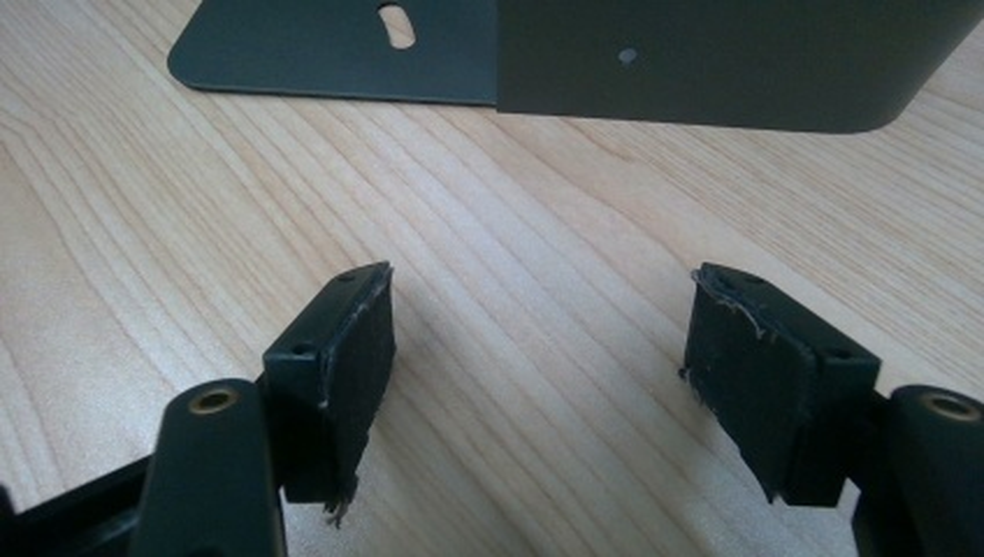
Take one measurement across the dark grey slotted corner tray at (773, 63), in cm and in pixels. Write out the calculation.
Real size ~ 20.8 cm
Opposite edges: (170, 66), (936, 66)
Size in the image = 936 - 170 = 766 px
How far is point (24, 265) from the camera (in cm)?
11.9
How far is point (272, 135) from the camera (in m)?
0.139
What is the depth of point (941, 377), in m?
0.104
